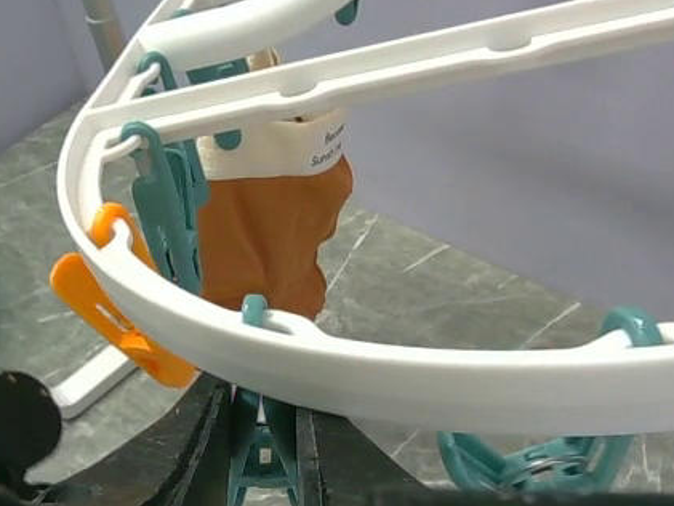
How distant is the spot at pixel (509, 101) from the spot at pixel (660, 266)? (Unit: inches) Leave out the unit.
7.9
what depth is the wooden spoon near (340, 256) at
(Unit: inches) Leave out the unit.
no wooden spoon in this image
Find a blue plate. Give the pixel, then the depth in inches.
not in frame
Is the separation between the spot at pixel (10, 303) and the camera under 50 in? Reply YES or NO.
YES
